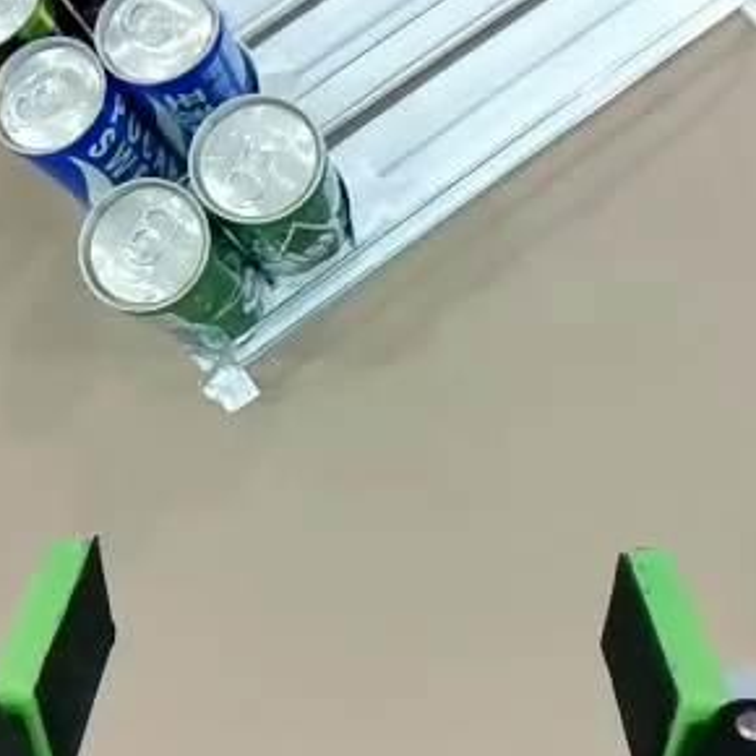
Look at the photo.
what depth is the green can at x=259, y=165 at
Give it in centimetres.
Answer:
35.1 cm or so.
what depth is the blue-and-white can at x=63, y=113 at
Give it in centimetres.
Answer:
36.1 cm or so.
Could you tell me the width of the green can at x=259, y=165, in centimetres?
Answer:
Looks like 4.8 cm.
